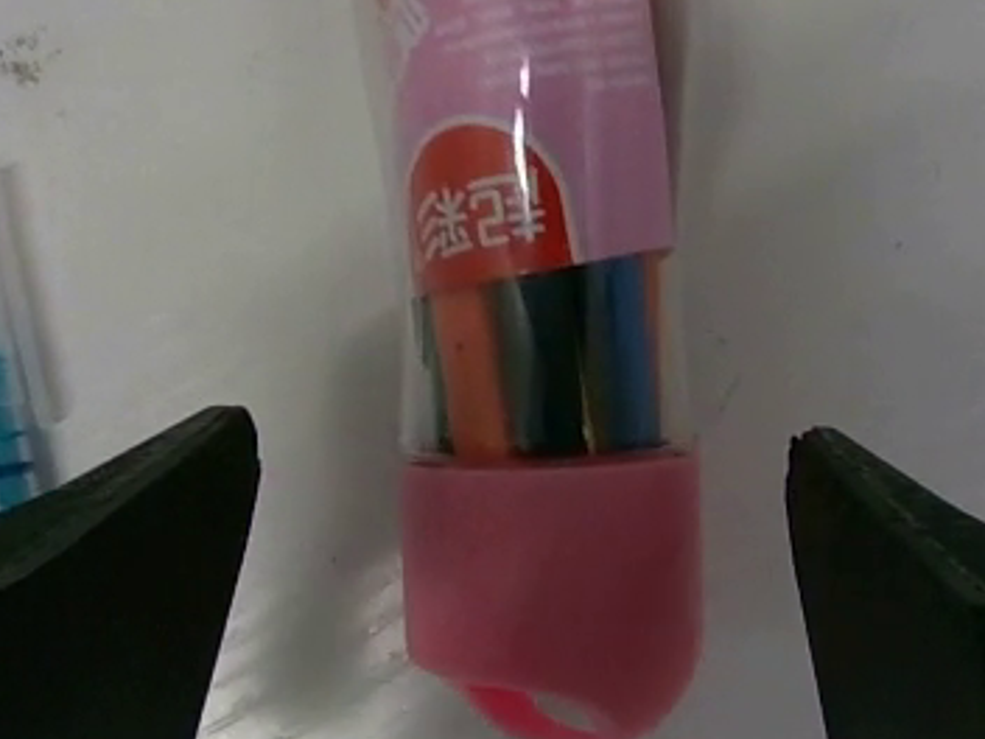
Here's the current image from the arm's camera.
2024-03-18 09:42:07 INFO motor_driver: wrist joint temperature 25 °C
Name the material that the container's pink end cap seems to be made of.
Pink plastic
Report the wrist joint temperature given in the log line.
The wrist joint temperature is 25 °C.
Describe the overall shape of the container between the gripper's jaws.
It is a long, roughly cylindrical tube.
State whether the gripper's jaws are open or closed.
The jaws are open, with a gap on either side of the container.
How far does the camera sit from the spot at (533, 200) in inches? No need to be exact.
6 in
